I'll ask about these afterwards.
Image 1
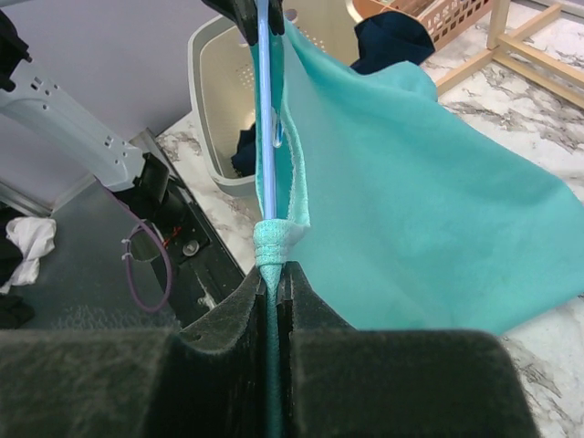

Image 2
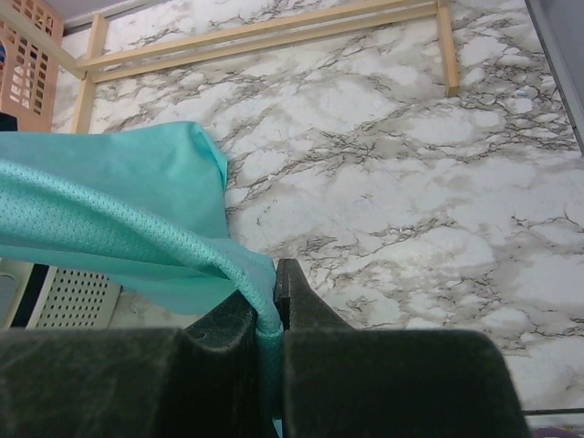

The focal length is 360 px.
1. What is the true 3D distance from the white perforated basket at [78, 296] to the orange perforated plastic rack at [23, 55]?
That's roughly 47.6 cm.
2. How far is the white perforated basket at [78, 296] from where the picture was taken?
Looks like 43.4 cm.
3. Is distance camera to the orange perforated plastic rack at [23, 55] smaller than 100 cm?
Yes.
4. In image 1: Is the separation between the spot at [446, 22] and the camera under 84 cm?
Yes.
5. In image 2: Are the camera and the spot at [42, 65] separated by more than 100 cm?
No.
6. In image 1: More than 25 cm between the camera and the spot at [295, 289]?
No.
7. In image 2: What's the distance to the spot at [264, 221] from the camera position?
It's roughly 49.1 cm from the lens.
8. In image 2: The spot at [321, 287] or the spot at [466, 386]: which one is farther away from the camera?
It's the spot at [321, 287].
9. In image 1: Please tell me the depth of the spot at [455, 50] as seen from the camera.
66.0 cm or so.
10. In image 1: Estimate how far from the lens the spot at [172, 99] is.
Estimated at 82.6 cm.
